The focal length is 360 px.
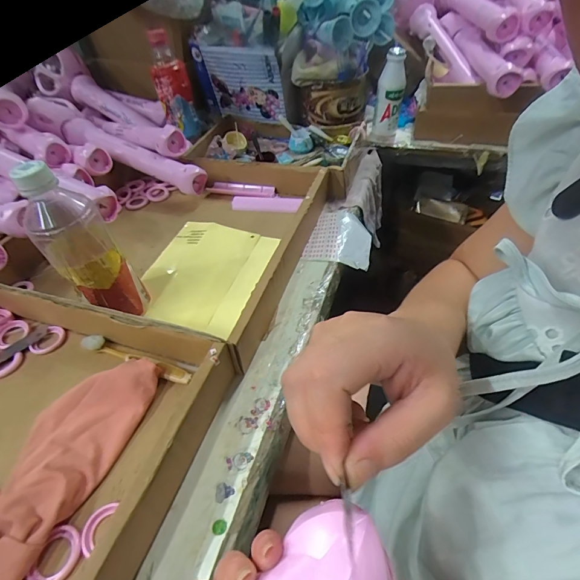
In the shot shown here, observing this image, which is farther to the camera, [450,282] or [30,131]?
[30,131]

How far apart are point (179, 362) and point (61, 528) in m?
0.158

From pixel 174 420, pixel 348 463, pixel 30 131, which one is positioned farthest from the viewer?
pixel 30 131

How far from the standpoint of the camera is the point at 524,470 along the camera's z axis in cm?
18.3

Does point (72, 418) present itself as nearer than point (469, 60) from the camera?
Yes

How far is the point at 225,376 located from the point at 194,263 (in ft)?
0.641

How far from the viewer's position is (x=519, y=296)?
0.228m

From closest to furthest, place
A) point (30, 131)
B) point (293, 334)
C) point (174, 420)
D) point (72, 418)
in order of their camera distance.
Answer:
point (174, 420), point (72, 418), point (293, 334), point (30, 131)

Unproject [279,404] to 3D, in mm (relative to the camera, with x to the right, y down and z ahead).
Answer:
(-10, 111, 343)

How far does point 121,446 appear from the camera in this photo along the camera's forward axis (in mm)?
313

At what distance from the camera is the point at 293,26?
0.638m

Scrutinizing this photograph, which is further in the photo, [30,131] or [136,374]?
[30,131]

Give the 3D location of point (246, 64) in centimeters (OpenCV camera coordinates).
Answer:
(-8.0, -41.8, 65.7)

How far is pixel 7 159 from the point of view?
495 mm

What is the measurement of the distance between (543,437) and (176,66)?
695 mm

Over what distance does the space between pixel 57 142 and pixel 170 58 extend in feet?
0.807

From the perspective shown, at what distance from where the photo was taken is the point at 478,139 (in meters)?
0.664

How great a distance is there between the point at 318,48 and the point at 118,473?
0.700m

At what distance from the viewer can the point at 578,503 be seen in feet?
0.518

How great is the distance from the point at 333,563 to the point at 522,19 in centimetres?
80.8

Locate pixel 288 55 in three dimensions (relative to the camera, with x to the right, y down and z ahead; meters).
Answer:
(-0.003, -0.429, 0.649)

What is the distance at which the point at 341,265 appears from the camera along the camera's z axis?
19.08 inches

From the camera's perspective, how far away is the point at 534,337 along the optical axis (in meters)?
0.211
